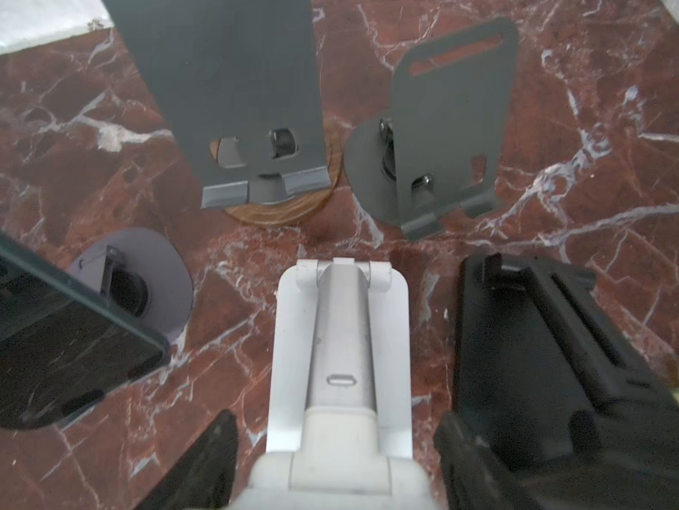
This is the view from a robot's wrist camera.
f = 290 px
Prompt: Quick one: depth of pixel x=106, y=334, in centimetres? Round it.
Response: 12

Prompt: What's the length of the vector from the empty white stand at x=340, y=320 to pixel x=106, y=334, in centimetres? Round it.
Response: 10

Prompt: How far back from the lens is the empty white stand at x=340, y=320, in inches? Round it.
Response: 4

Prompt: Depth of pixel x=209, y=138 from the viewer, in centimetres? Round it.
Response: 13

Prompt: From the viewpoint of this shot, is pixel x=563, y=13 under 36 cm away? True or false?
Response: true

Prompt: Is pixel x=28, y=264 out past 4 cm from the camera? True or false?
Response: true

